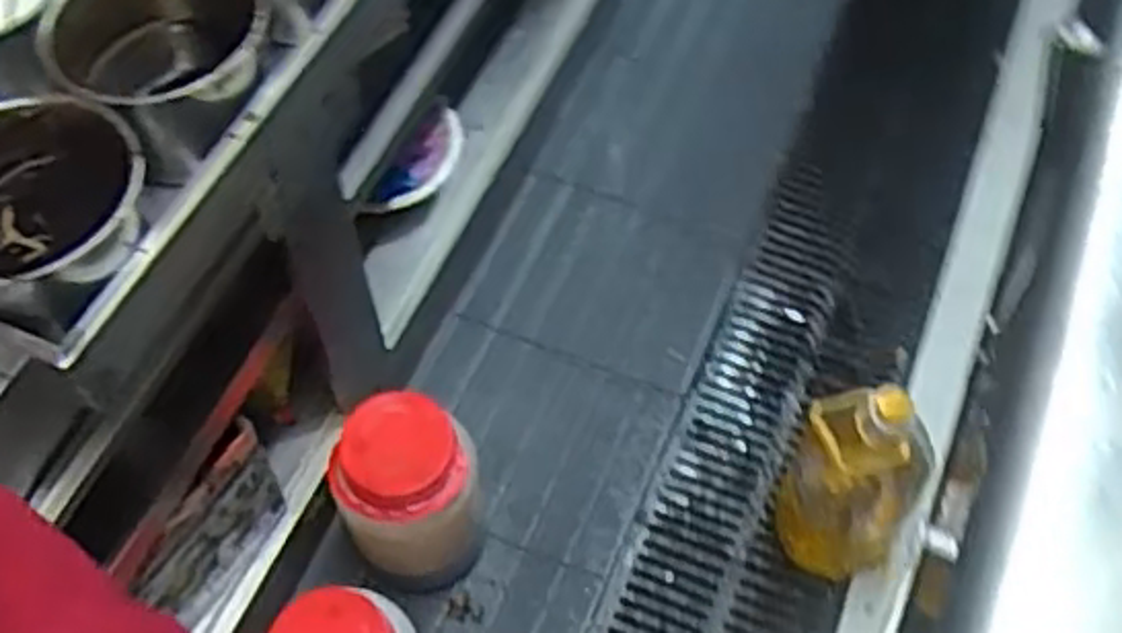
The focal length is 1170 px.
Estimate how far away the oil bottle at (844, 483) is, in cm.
143.8
